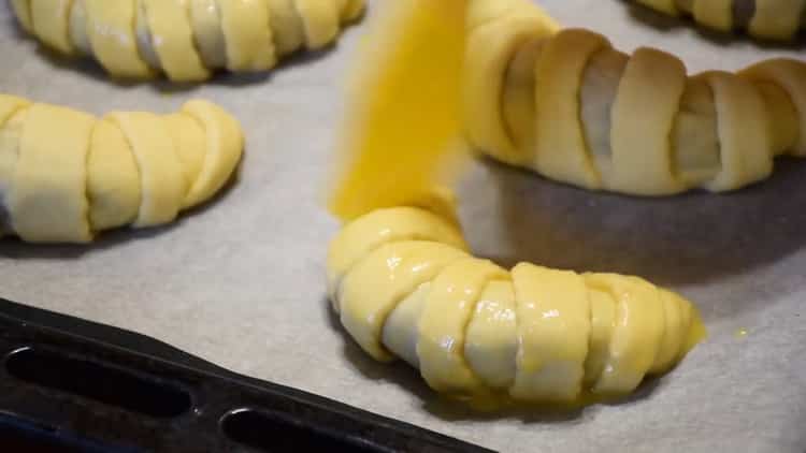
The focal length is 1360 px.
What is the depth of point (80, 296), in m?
0.437
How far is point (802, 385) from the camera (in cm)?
38.4
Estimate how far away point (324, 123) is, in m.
0.513
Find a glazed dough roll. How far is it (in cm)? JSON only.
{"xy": [499, 316], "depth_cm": 39.1}
